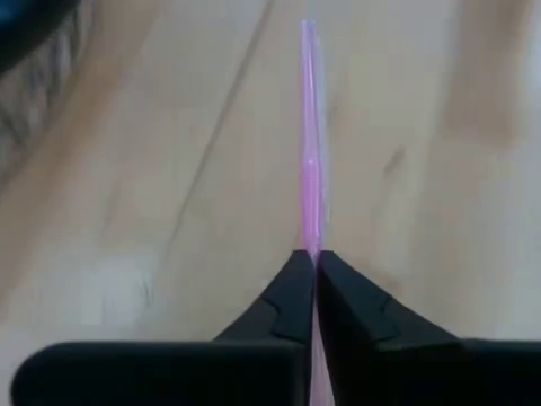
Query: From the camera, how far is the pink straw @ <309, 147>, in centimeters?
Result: 16.1 centimeters, roughly.
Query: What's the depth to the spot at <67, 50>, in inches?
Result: 6.4 inches from the camera.
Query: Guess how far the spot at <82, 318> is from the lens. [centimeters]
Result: Estimated at 13.2 centimeters.
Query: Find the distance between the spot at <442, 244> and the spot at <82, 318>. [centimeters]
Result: ~14.4 centimeters
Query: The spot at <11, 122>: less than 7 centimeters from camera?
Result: No
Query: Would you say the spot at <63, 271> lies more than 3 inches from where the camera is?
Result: Yes
